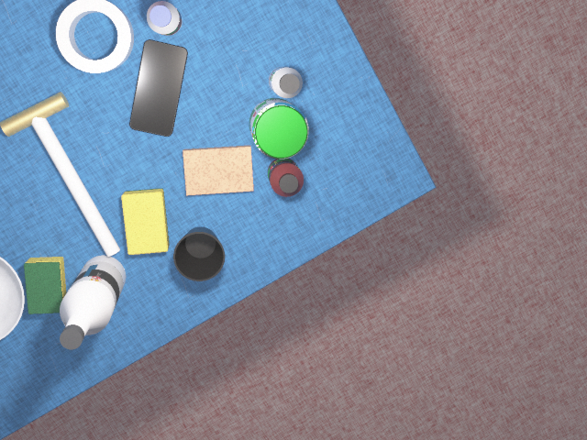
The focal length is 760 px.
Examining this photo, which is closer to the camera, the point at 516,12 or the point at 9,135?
the point at 9,135

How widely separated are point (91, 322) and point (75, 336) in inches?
2.60

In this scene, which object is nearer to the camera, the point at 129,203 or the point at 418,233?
the point at 129,203

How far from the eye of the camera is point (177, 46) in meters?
1.252

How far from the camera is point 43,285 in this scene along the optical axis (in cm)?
128.2

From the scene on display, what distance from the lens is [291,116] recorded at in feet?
3.775

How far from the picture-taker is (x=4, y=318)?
1313 millimetres

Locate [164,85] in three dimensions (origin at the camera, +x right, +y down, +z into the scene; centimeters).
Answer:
(-21.3, -22.2, 126.2)

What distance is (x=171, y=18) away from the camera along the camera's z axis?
111.2 cm

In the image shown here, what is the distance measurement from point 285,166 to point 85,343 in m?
0.483

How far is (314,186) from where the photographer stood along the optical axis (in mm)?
1330

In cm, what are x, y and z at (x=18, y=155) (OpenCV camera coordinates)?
(-45.8, -10.8, 127.2)

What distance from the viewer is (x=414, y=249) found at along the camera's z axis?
7.701 feet

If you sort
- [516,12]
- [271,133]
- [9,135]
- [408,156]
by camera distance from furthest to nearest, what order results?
[516,12]
[408,156]
[9,135]
[271,133]

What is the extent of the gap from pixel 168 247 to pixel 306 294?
3.585ft

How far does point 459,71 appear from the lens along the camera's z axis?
224.4 centimetres

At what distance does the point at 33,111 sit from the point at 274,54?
40.4 centimetres
